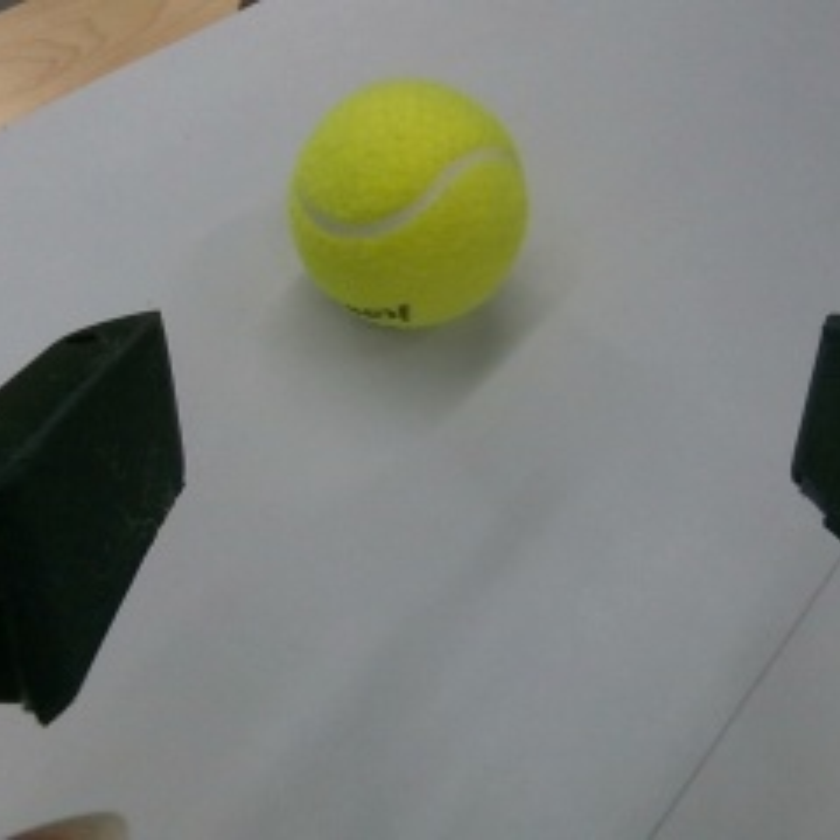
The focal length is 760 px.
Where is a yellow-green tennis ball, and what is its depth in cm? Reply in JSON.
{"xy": [407, 204], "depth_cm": 18.2}
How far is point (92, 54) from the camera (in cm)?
33.1
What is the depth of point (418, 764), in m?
0.167
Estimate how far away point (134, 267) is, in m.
0.239
